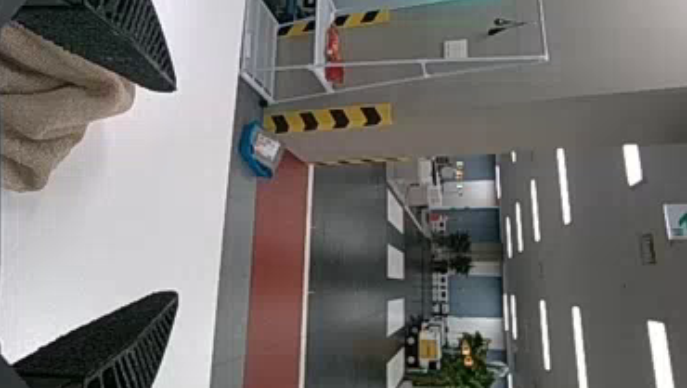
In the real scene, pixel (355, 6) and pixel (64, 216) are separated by 2.52 m, point to point.
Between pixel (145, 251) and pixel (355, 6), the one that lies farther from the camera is pixel (355, 6).
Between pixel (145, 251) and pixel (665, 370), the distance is 4.21 m.
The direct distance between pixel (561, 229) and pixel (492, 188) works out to 7.62 m.
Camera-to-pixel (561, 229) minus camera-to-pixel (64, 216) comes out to 6.22 m.
